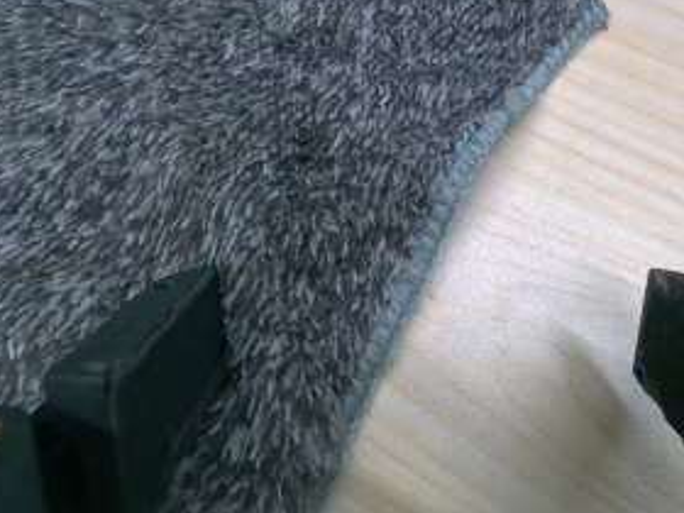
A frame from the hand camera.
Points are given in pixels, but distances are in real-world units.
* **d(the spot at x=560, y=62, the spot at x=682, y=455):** 0.092 meters
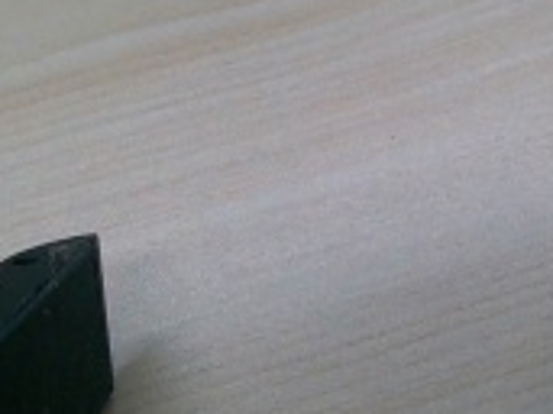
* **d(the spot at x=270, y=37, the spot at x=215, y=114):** 0.021 meters
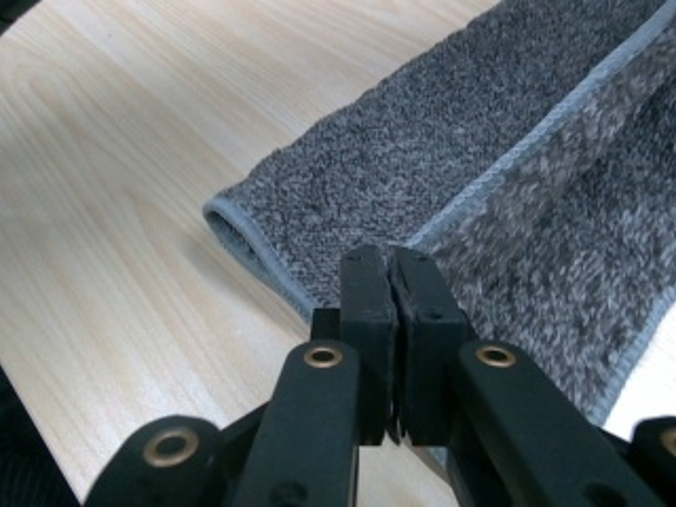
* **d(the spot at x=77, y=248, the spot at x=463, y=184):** 0.150 meters
